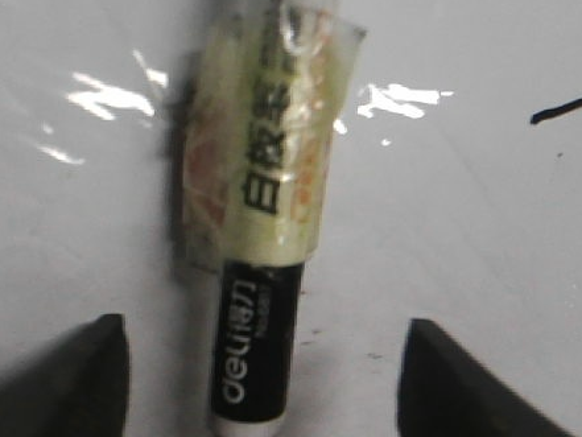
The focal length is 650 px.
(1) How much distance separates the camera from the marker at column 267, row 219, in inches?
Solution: It's roughly 4.0 in from the lens.
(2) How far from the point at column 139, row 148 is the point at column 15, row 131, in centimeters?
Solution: My estimate is 2.0 cm.
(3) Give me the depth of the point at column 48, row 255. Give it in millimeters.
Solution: It's 110 mm away.
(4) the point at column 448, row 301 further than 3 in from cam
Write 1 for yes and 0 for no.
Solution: 1
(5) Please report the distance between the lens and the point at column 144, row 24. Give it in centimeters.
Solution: The camera is 10.6 cm from the point at column 144, row 24.
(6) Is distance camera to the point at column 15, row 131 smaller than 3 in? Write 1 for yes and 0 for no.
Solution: 0
